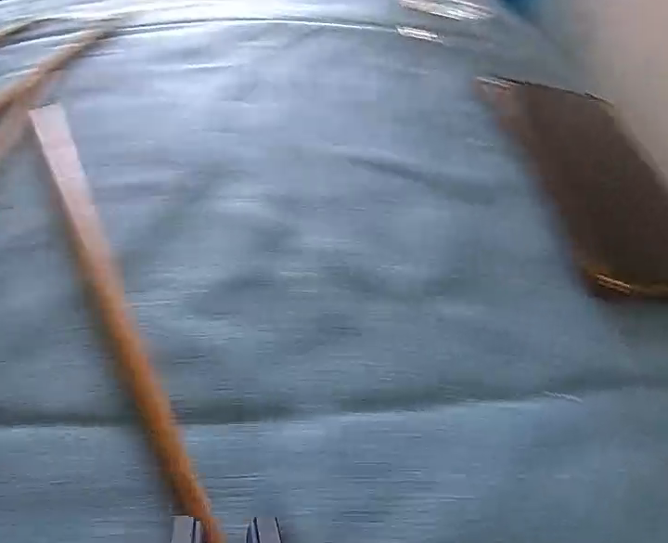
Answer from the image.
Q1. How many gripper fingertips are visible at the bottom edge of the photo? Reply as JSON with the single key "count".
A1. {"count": 2}

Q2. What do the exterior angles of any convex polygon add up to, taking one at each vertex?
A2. They always add up to 360 degrees.

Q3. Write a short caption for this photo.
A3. Blurry gripper view over blue-grey fabric

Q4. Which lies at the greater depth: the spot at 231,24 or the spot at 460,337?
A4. spot at 231,24

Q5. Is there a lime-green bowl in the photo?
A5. No, there is no lime-green bowl in the photo.

